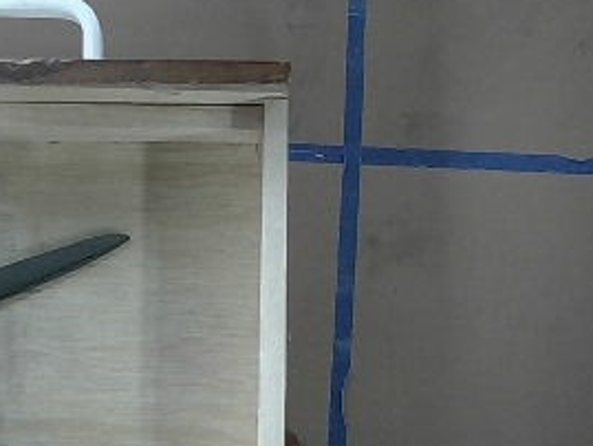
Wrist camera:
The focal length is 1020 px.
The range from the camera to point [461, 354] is 56 centimeters.
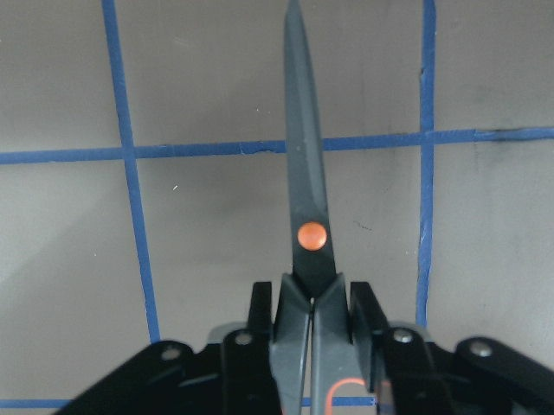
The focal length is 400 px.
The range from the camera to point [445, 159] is 31 centimeters.
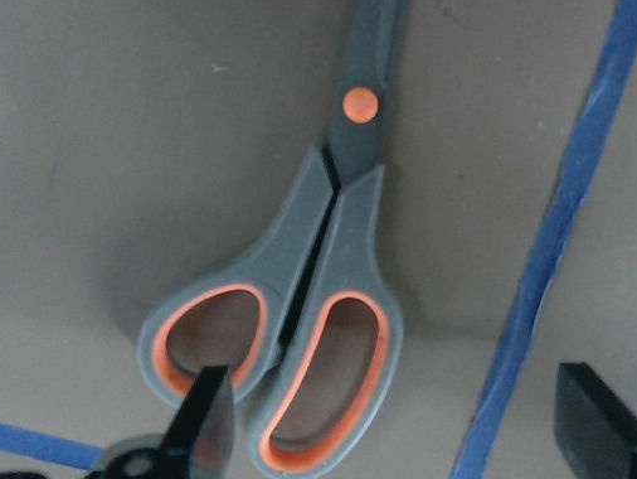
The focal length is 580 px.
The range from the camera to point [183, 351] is 19 centimeters.
